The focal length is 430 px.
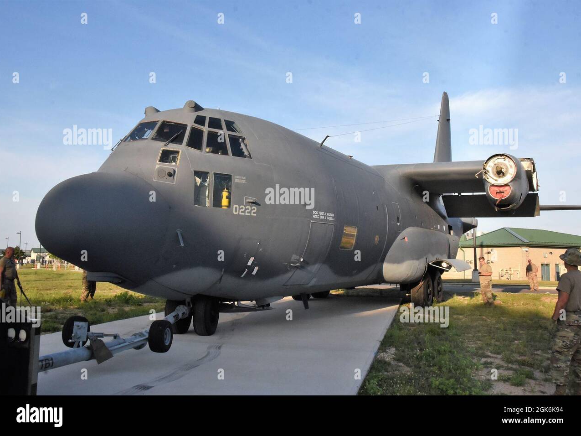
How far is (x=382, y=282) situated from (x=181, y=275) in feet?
21.8

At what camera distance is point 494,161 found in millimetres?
9656

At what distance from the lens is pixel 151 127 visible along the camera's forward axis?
6606mm

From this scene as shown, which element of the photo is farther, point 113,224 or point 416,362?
point 416,362

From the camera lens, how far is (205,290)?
6.46 m

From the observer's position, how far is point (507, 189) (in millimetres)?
9359

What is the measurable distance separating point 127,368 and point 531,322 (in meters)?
8.30

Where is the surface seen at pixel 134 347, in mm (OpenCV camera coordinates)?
(-2072, 1718, 5661)

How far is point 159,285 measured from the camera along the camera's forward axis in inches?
233

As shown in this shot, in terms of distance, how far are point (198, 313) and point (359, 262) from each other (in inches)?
145

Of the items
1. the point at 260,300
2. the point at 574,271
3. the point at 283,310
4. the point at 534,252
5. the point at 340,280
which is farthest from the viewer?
the point at 534,252

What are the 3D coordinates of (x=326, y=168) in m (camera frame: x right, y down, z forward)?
(0.69, -0.95, 8.29)

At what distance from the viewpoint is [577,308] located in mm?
4657

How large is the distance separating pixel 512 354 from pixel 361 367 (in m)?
2.68

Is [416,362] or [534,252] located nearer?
[416,362]

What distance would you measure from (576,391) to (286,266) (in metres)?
4.20

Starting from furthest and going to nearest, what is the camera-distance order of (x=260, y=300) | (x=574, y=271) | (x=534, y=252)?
(x=534, y=252) > (x=260, y=300) > (x=574, y=271)

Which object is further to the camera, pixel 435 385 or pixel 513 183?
pixel 513 183

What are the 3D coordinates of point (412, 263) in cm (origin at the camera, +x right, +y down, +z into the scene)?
(313, 117, 1099)

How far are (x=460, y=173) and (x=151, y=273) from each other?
888 centimetres

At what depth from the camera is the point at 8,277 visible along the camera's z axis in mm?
9232

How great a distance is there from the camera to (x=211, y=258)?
241 inches

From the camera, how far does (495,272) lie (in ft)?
119
